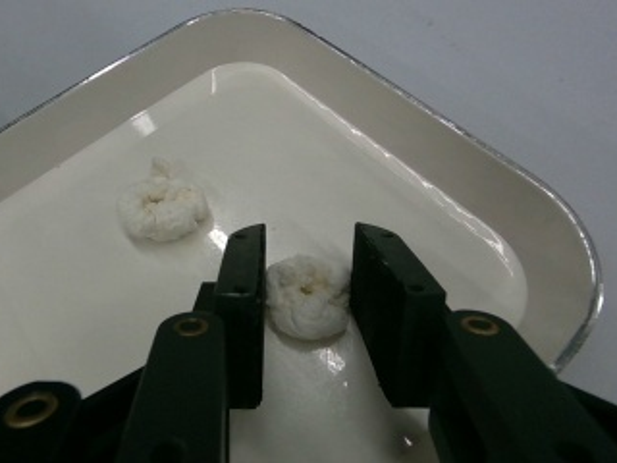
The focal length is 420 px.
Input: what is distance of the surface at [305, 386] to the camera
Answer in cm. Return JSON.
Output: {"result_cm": 10}
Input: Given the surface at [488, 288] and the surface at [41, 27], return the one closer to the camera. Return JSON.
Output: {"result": "surface at [488, 288]"}
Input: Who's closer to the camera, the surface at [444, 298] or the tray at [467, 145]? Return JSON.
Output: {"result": "surface at [444, 298]"}
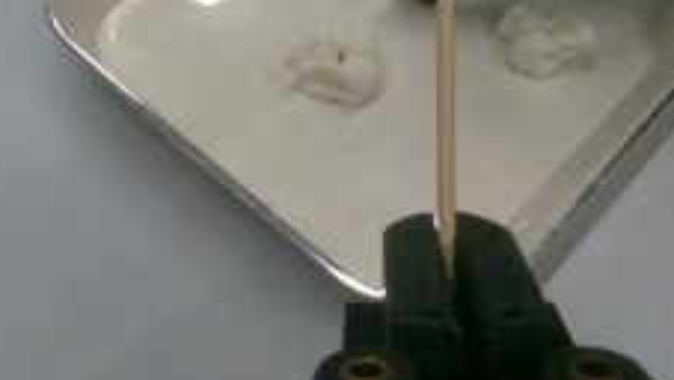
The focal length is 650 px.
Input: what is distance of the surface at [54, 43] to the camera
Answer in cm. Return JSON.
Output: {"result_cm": 19}
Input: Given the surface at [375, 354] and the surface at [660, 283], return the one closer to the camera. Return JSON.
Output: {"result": "surface at [375, 354]"}
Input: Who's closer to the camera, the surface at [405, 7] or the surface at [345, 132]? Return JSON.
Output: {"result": "surface at [345, 132]"}
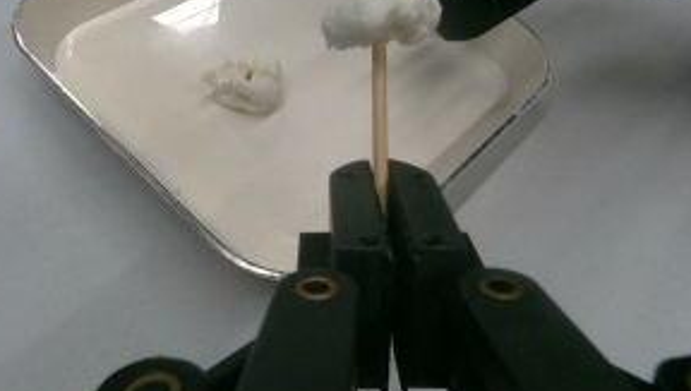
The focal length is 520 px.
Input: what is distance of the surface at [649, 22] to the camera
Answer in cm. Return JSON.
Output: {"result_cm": 26}
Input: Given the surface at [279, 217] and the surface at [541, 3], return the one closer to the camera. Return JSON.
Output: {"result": "surface at [279, 217]"}
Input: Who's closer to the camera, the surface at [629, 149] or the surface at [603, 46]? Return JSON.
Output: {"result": "surface at [629, 149]"}
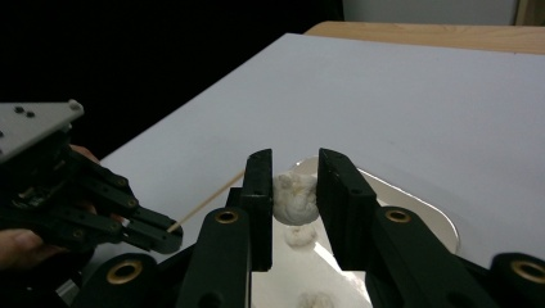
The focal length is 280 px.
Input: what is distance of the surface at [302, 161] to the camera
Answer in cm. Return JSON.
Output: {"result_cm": 29}
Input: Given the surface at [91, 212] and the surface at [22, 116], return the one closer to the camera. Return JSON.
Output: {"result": "surface at [22, 116]"}
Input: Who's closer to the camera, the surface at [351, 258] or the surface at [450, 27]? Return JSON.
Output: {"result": "surface at [351, 258]"}
